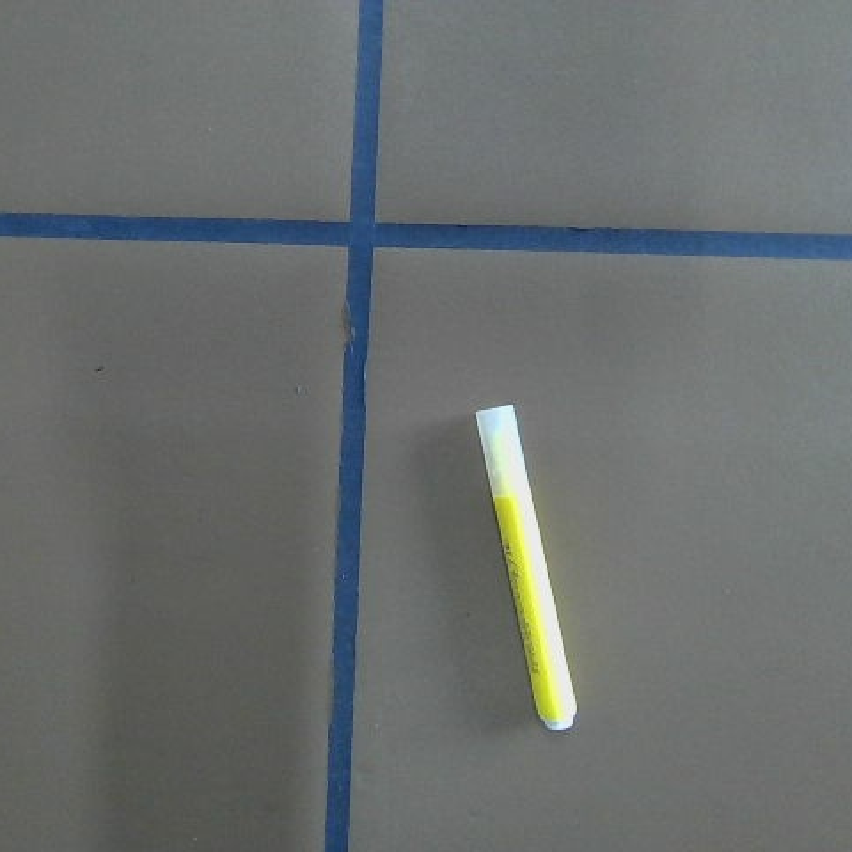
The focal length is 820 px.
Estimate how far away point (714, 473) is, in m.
0.337
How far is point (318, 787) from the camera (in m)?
0.350
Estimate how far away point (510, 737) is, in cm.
34.5
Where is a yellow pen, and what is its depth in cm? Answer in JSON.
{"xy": [545, 655], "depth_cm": 33.4}
